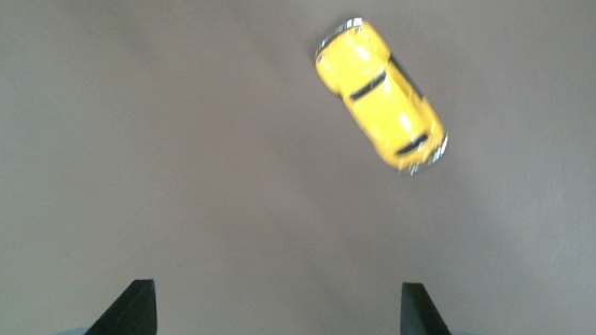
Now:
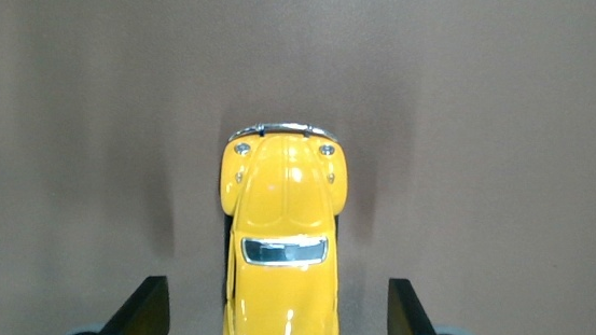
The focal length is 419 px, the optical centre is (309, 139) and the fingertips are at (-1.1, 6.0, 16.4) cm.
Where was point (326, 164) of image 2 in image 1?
[363, 35]
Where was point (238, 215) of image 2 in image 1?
[340, 87]
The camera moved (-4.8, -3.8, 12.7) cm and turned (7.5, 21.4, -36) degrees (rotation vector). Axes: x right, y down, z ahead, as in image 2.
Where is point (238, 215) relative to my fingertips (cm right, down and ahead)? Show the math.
Same point in image 1: (340, 87)
Lens distortion: small
Without the rotation = (340, 87) rotated by (-7.5, -21.4, 36) degrees = (199, 118)
Disparity in y = 118 - 215 = -97 px
Pixels from centre = 118 - 139 = -21 px
Depth = (focal length * move down - pixels from centre * move ahead) / disparity = (419 * (-3.8) - (-21) * 12.7) / (-97) = (-1592.2 - (-266.7)) / (-97) = -1325.5 / (-97) = 13.7 cm
Right of the camera = (x - centre x) * depth / focal length = (238 - 309) * 13.7 / 419 = -2.3 cm
Down from the camera = (y - centre y) * depth / focal length = (215 - 139) * 13.7 / 419 = 2.5 cm
From the fingertips = (right, down, depth) - fingertips = (-2.3, 2.5, 13.7) - (-1.1, 6.0, 16.4) = (-1.2, -3.5, -2.7) cm
Between the fingers? no
